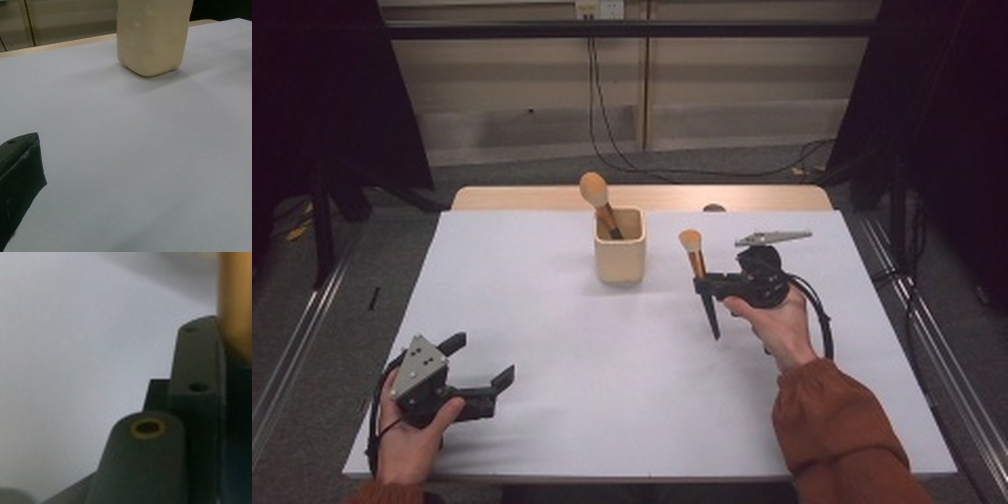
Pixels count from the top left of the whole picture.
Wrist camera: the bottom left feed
From the camera's point of view, which is nearer: the spot at pixel 34,397 or the spot at pixel 246,253? spot at pixel 246,253
From the camera's point of view, which is nearer: the spot at pixel 212,498 or the spot at pixel 60,356? spot at pixel 212,498
Say the depth of the spot at pixel 193,456. In centimeters, please. 6.9
Give me the range from the camera to the spot at pixel 138,460. In centimeters, please. 5.9
Give me the direct distance from the spot at pixel 185,401 to the spot at pixel 193,456. In centimeters, please. 0.9
